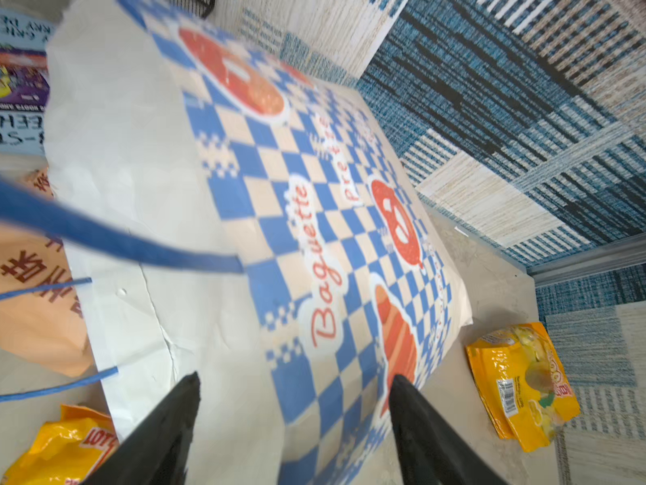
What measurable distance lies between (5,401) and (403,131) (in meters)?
0.59

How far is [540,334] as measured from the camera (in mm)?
498

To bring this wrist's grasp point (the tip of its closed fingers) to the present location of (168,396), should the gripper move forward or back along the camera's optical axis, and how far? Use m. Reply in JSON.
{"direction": "back", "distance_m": 0.018}

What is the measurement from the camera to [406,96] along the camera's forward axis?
0.45m

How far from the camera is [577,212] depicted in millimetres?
542

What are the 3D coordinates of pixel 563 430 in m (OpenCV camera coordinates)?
(0.424, 0.313, 0.539)

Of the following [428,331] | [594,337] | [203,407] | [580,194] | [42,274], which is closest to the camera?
[203,407]

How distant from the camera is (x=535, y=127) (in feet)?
1.45

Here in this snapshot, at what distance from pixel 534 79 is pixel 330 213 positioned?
17.08 inches

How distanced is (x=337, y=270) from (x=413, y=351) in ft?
0.22

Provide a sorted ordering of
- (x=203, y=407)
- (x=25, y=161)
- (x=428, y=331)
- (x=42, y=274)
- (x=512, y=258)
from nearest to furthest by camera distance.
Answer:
(x=203, y=407) < (x=428, y=331) < (x=42, y=274) < (x=25, y=161) < (x=512, y=258)

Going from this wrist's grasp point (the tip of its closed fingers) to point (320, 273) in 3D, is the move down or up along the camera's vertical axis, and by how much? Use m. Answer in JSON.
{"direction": "up", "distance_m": 0.039}

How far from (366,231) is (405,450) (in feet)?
0.27

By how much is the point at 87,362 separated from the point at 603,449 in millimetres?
733

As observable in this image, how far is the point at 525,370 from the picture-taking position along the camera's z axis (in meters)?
0.43

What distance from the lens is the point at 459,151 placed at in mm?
499

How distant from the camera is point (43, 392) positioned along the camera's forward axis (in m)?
0.22

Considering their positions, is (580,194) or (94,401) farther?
(580,194)

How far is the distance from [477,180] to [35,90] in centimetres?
66.7

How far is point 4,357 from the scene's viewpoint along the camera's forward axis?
217 millimetres

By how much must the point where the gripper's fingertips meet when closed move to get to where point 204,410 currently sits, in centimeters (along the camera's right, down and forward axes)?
(-3.6, 1.3, 1.0)

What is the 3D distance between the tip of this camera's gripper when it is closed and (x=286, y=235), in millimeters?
52

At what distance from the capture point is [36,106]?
0.28m

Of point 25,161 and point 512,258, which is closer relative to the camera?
point 25,161

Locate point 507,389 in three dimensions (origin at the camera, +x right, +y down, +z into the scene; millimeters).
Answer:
(260, 196, 422)

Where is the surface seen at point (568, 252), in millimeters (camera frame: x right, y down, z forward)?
(500, 19, 619)
